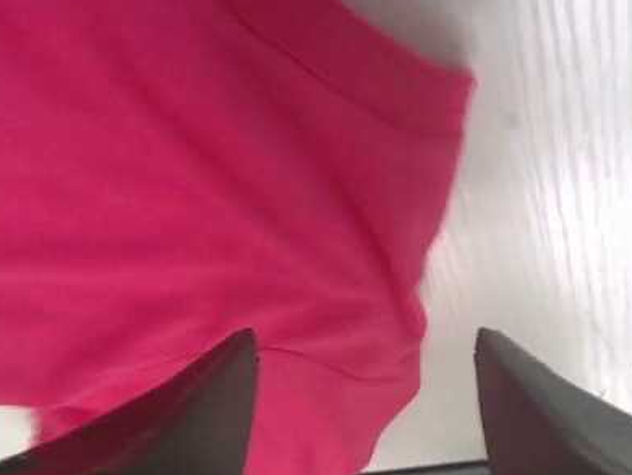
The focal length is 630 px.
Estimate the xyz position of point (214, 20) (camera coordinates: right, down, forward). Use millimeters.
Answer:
(-25, -54, 163)

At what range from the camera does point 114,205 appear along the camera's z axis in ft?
0.69

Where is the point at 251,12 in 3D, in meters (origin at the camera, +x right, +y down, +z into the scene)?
(-0.015, -0.055, 0.160)

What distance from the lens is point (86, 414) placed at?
0.949 ft

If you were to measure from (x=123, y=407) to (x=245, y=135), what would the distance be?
0.336 feet

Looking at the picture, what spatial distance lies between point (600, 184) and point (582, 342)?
0.07 meters

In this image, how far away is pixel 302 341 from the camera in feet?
0.79

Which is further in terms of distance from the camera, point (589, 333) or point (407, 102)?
point (589, 333)

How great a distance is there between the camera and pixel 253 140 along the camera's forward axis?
0.18m

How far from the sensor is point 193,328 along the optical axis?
0.24 metres

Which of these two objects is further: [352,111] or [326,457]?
[326,457]

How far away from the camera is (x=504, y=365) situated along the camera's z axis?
0.11 meters

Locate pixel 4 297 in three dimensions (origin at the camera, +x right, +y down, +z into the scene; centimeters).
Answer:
(-11.6, 2.3, 24.4)

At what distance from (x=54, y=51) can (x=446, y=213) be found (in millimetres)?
119

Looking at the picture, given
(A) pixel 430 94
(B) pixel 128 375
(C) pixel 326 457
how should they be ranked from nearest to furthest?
1. (A) pixel 430 94
2. (B) pixel 128 375
3. (C) pixel 326 457

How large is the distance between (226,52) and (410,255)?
3.34 inches

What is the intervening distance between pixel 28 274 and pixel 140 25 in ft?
0.37

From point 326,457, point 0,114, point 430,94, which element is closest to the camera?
point 430,94

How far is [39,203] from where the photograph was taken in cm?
21.3

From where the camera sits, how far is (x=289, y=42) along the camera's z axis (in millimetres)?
164

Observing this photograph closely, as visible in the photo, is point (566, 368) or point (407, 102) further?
point (566, 368)

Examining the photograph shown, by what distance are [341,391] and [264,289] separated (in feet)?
0.21

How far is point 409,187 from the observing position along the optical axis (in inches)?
7.41
